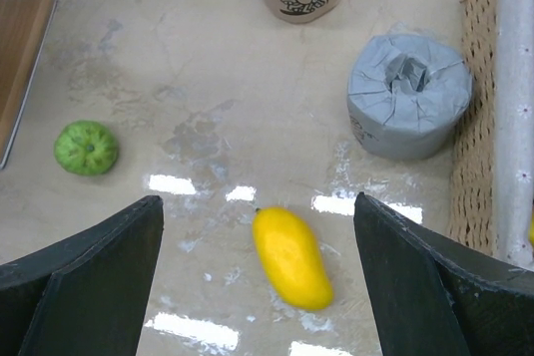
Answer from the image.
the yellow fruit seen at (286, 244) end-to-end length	111 mm.
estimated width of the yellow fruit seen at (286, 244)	61 mm.
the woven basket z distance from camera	287 mm.
